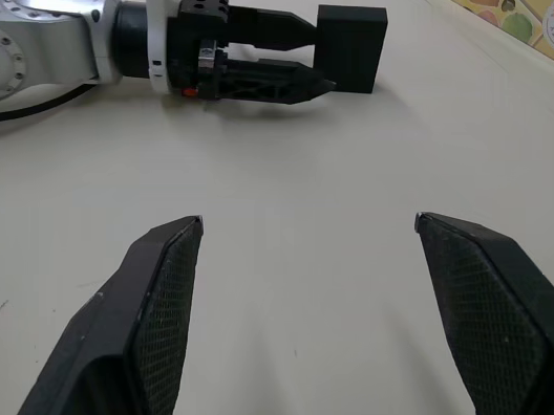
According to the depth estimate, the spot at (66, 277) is 0.192 m from the camera.
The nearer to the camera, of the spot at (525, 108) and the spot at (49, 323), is the spot at (49, 323).
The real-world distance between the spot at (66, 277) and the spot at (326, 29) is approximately 0.207 m.
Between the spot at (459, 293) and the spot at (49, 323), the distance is 0.167 m.
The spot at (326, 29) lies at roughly 0.260 m from the camera.
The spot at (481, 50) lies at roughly 0.344 m from the camera.
